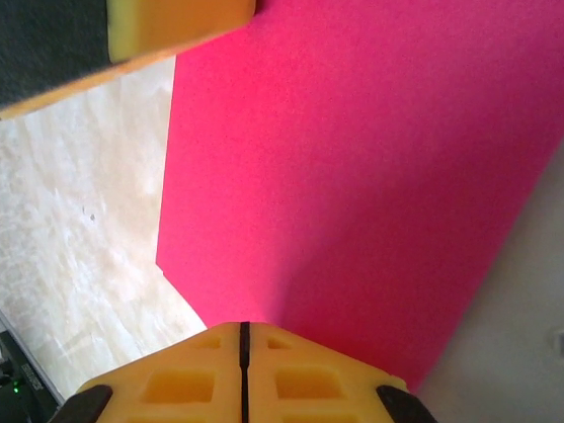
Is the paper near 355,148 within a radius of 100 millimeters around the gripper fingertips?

yes

